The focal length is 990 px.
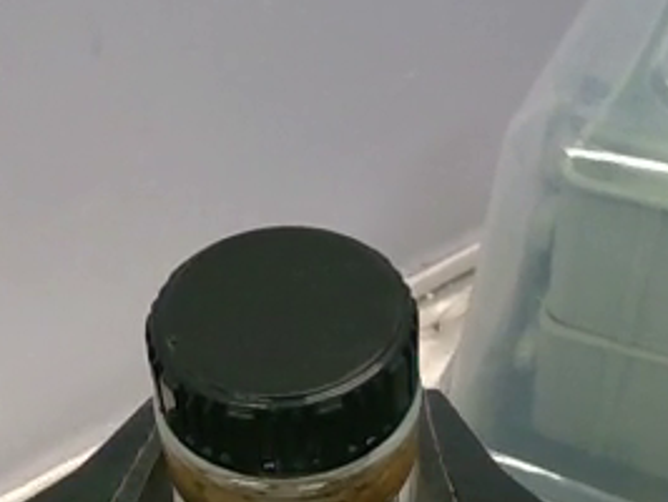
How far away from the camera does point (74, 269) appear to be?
0.371 meters

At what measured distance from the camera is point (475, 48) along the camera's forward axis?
0.442 meters

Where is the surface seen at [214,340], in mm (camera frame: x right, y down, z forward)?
(-13, 10, 105)

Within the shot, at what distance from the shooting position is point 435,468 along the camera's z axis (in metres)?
0.108

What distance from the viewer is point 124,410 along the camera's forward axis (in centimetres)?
42.4

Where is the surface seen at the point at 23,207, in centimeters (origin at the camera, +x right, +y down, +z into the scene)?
(-10.8, -1.5, 34.4)

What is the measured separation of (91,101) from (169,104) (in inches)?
1.21

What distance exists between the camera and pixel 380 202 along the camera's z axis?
17.98 inches

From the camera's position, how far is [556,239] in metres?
0.223

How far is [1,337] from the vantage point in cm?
36.6

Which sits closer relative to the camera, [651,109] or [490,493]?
[490,493]

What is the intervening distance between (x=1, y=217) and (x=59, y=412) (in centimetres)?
10.0

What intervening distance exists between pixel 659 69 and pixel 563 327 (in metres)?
0.063

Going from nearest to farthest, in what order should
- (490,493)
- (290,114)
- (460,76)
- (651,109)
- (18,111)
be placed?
(490,493) → (651,109) → (18,111) → (290,114) → (460,76)

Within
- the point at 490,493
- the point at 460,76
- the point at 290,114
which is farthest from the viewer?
the point at 460,76

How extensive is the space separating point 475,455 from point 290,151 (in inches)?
11.89

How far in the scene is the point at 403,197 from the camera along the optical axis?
1.519 feet

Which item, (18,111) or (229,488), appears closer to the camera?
(229,488)

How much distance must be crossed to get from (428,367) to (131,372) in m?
0.129

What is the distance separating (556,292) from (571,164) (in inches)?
1.34

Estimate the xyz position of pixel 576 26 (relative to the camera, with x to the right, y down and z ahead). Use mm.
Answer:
(58, -54, 236)

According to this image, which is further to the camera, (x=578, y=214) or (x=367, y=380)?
(x=578, y=214)

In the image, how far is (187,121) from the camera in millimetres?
368
